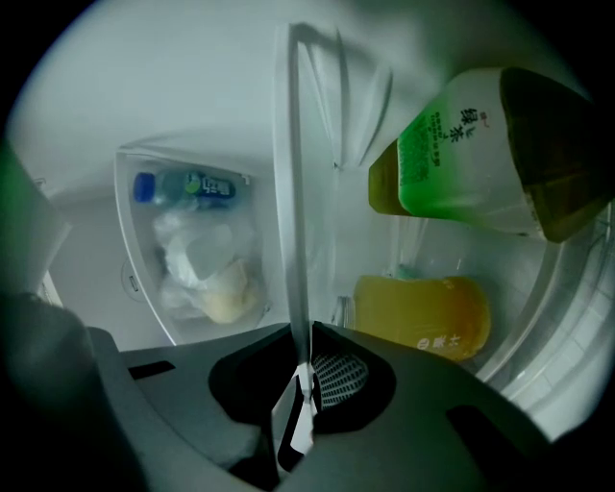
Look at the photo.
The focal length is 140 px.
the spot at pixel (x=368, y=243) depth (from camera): 322mm.
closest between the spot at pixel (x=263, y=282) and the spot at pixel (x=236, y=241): The spot at pixel (x=236, y=241).
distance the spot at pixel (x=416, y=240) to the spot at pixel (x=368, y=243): 105mm.
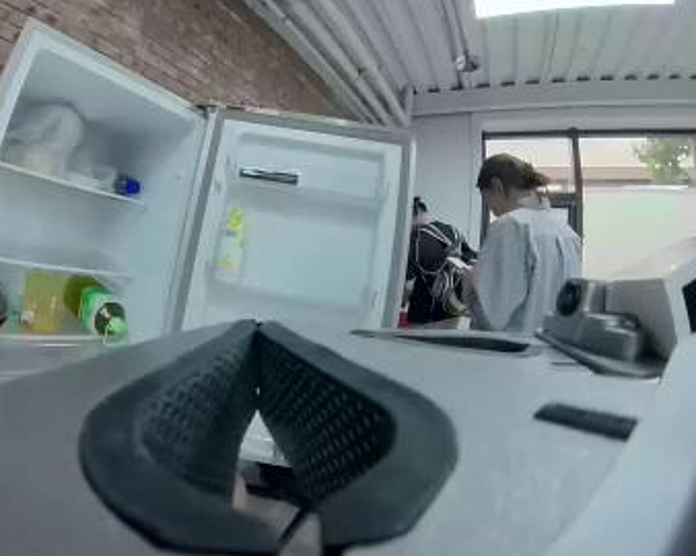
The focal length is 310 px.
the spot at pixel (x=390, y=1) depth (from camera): 1615mm.
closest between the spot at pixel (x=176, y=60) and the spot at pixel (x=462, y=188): The spot at pixel (x=176, y=60).
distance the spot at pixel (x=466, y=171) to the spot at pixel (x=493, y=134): 531mm.
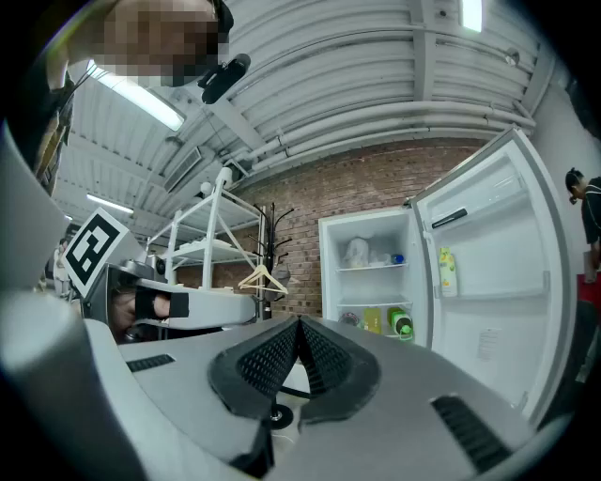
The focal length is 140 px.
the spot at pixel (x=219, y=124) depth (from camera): 1344mm.
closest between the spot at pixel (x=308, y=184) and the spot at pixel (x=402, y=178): The spot at pixel (x=402, y=178).
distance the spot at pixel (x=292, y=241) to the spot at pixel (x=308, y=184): 672mm.
